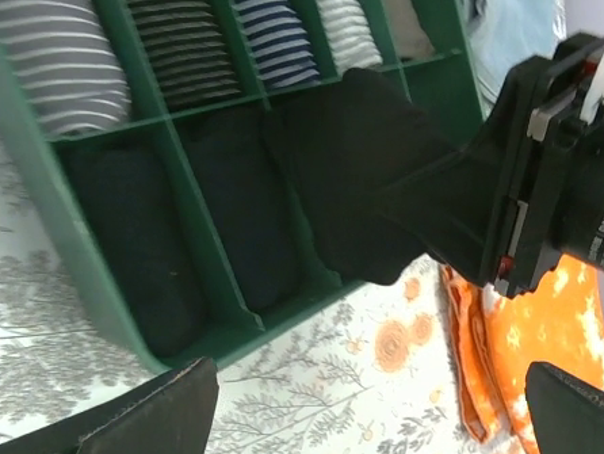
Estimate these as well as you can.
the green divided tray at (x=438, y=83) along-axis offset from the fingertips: 31.1 centimeters.
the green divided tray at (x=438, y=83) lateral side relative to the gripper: Right.
